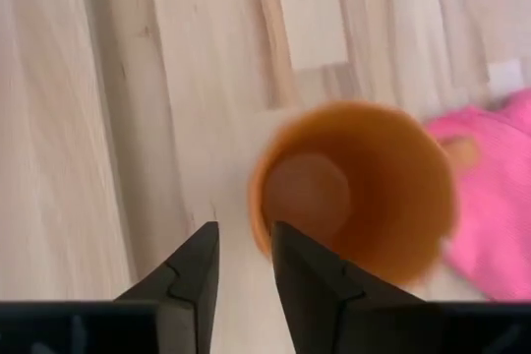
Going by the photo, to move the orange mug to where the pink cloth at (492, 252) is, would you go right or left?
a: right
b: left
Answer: a
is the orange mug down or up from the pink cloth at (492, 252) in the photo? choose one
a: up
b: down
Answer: a
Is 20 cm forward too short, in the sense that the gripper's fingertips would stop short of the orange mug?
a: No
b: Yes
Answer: a
